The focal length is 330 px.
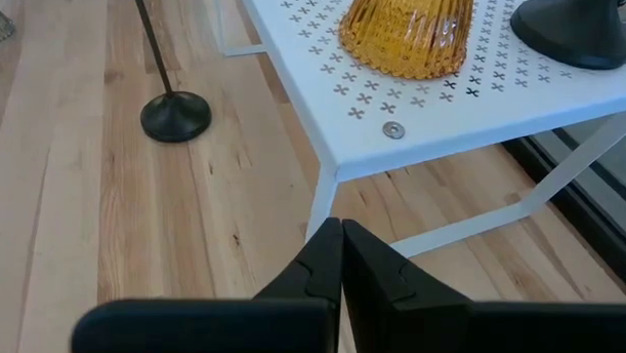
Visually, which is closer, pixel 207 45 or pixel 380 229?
pixel 380 229

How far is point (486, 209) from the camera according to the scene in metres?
0.313

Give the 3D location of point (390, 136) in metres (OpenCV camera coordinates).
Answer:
(0.032, -0.016, 0.138)

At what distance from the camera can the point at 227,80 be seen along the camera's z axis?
15.14 inches

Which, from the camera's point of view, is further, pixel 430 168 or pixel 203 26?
pixel 203 26

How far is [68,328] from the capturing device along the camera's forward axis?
0.217 m

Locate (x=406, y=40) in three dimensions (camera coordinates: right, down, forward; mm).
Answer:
(43, -63, 156)

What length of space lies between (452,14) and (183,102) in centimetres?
25.8

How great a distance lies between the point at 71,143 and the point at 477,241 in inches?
14.93

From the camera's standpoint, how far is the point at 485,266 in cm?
27.8

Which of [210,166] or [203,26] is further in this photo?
[203,26]

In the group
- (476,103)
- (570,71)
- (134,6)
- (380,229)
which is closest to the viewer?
(476,103)

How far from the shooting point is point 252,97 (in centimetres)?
37.1

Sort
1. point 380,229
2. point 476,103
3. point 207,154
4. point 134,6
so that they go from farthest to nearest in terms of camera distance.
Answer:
1. point 134,6
2. point 207,154
3. point 380,229
4. point 476,103

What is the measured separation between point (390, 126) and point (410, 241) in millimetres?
168

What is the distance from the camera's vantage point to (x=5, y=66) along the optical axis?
35.9 cm

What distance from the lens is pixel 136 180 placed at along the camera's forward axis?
291 millimetres

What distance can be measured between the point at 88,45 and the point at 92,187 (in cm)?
21.8

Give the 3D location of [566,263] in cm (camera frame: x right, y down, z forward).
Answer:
(21.7, 7.4, 28.8)

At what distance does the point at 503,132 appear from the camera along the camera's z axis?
15.5 cm

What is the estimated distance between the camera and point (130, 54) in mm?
395

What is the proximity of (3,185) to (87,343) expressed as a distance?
33.1cm

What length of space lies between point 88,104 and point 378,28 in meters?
0.317
